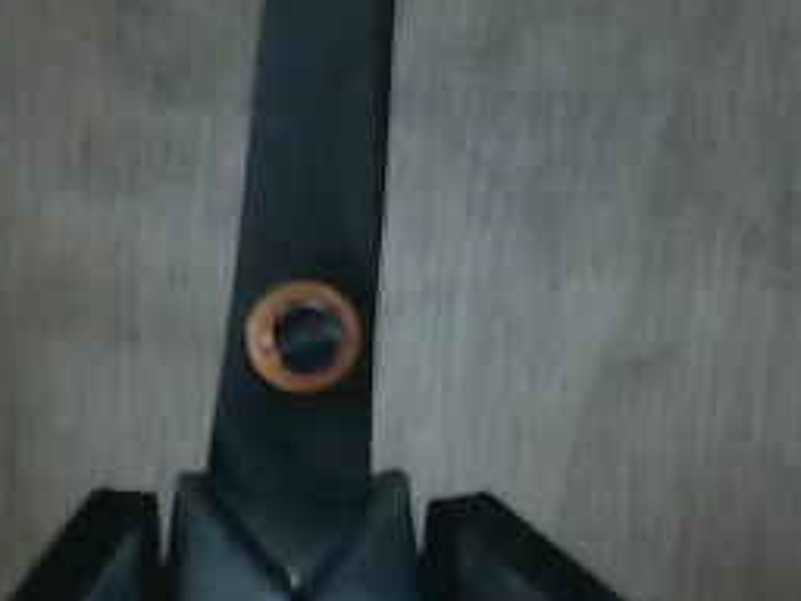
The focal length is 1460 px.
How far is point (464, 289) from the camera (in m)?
0.215
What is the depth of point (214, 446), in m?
0.138
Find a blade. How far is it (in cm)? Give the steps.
Position in the image: (286, 458)
Endpoints: (264, 5), (392, 12)
Apparent span = sqrt((392 - 264)^2 + (12 - 5)^2) = 128 px
True span ≈ 1.2 cm
Distance from the camera = focal length * true span / apparent span = 1460 * 1.2 / 128 = 13.7 cm
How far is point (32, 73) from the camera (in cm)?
21.8
